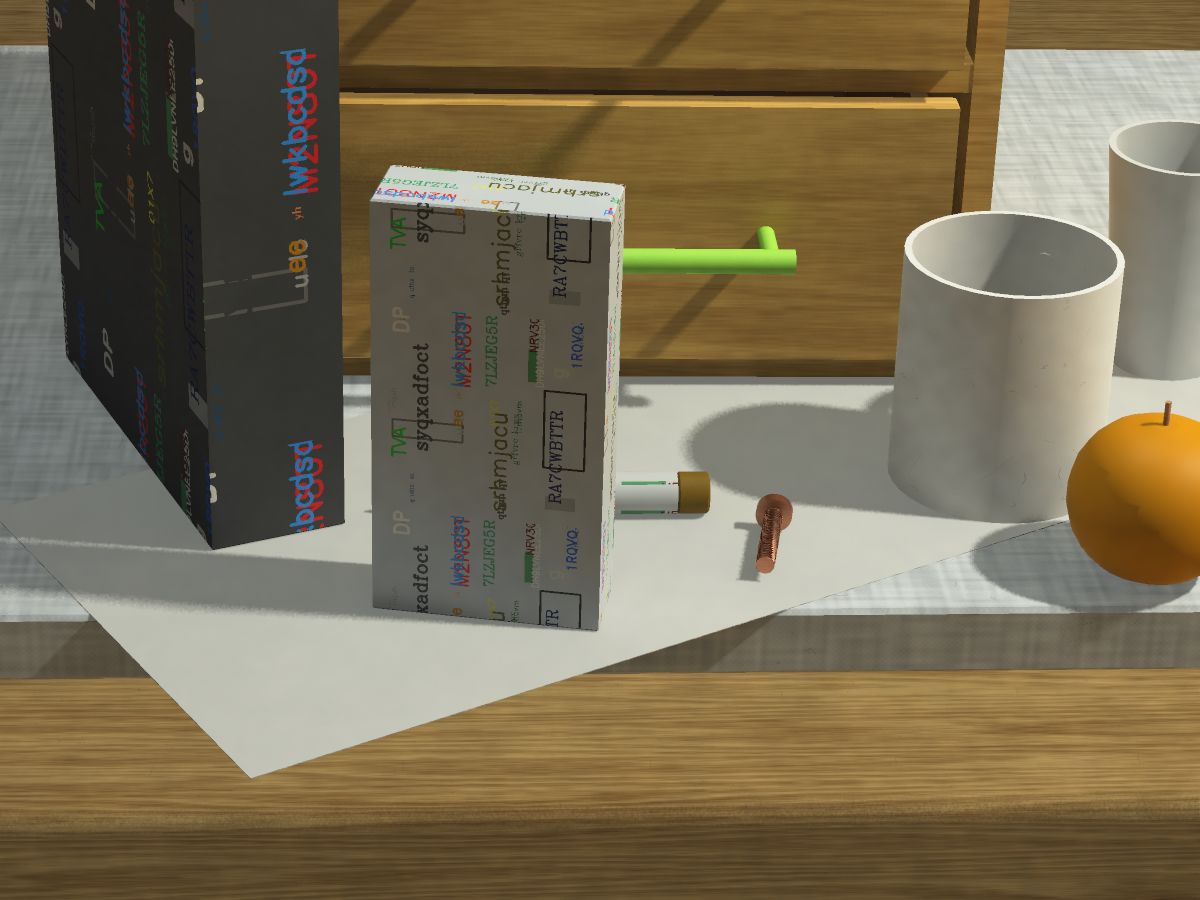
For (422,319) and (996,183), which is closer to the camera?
(422,319)

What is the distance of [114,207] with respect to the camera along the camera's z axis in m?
1.307

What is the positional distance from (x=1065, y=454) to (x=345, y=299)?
32.7 cm

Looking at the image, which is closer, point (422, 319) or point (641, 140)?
point (422, 319)

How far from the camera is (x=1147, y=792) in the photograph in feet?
8.392

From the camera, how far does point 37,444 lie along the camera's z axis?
1.348 metres

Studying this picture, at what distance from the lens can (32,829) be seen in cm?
246.7

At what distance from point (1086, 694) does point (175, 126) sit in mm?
1631

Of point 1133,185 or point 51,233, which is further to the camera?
point 51,233

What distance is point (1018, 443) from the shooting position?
4.231ft

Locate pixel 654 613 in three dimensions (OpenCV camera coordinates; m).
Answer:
(0.022, 0.065, 1.232)

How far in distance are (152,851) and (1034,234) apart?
4.250ft

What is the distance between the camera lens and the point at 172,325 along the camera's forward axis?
126.1 cm

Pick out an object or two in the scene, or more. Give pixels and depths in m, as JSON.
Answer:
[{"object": "mug", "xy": [1001, 362], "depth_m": 1.273}]

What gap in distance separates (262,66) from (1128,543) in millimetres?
387

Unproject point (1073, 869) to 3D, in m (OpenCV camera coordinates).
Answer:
(0.374, 0.331, 2.457)

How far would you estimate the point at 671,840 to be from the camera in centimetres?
247.8

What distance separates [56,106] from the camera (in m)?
1.361
